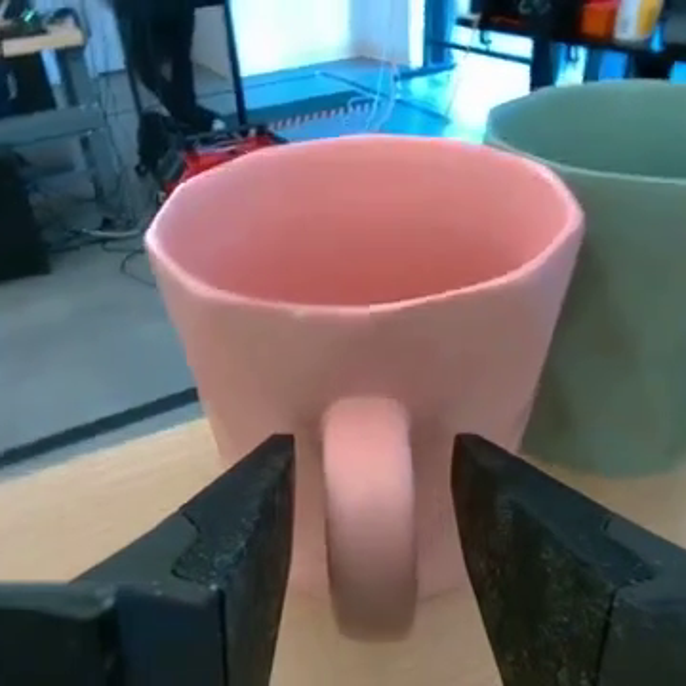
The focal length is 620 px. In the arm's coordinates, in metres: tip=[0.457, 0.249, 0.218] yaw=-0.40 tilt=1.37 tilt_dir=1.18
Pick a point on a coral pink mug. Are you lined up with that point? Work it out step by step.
Coral pink mug: at (357, 315)
Going straight down, the gripper lands at: (371, 457)
Error right in the picture: about -0.002 m
Error up in the picture: about 0.000 m
Picture right, in the arm's axes = (cos(yaw), sin(yaw)) = (cos(-0.40), sin(-0.40)) = (0.921, -0.389)
Picture up, in the arm's axes = (-sin(yaw), cos(yaw)) = (0.389, 0.921)
Move = error right * picture right + error up * picture up = -0.002 * (0.921, -0.389) + 0.000 * (0.389, 0.921) = (-0.002, 0.001) m
New position = tip + move = (0.457, 0.249) + (-0.002, 0.001) = (0.455, 0.250) m
Distance to move = sqrt((-0.002)^2 + 0.001^2) = 0.002 m
Lined up (within 0.02 m)? 0.002 < 0.02, so yes
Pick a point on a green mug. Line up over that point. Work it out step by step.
Green mug: at (681, 258)
Going straight down, the gripper lands at: (371, 457)
Error right in the picture: about 0.071 m
Error up in the picture: about 0.043 m
Picture right, in the arm's axes = (cos(yaw), sin(yaw)) = (cos(-0.40), sin(-0.40)) = (0.921, -0.389)
Picture up, in the arm's axes = (-sin(yaw), cos(yaw)) = (0.389, 0.921)
Move = error right * picture right + error up * picture up = 0.071 * (0.921, -0.389) + 0.043 * (0.389, 0.921) = (0.082, 0.012) m
New position = tip + move = (0.457, 0.249) + (0.082, 0.012) = (0.539, 0.261) m
Distance to move = sqrt(0.082^2 + 0.012^2) = 0.083 m
Lined up before the move (within 0.02 m)? 0.083 >= 0.02, so no
